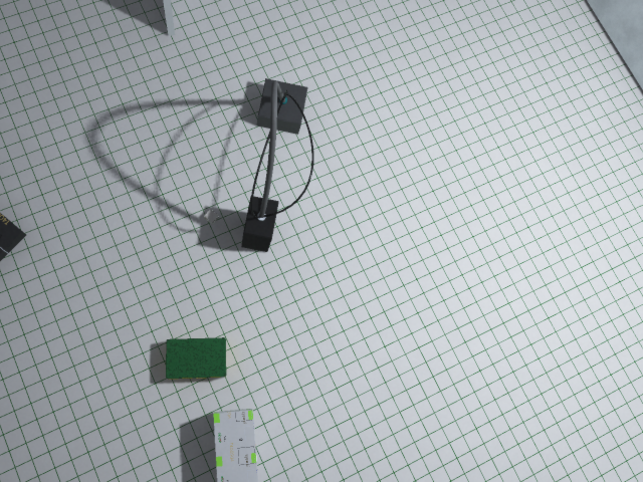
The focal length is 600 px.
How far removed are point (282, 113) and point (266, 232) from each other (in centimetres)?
26.5

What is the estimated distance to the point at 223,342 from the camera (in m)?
1.069

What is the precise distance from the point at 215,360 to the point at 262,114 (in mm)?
478

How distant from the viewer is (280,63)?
1.261 m

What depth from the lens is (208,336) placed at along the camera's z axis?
1102 millimetres

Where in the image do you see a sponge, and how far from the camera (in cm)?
[196,357], 105.5 cm

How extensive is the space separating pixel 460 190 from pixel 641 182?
402 mm

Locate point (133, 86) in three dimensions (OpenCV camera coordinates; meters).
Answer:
(-0.380, -0.311, 1.196)

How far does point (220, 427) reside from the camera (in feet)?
3.276

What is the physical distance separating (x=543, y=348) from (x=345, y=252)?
42.7 cm

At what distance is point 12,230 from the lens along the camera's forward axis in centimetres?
106.5

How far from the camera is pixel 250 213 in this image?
1.060m

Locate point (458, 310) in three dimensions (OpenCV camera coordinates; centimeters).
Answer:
(26.6, 13.6, 119.3)

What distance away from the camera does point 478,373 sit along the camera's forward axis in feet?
3.835

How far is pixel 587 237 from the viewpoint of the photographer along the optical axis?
1.275 m
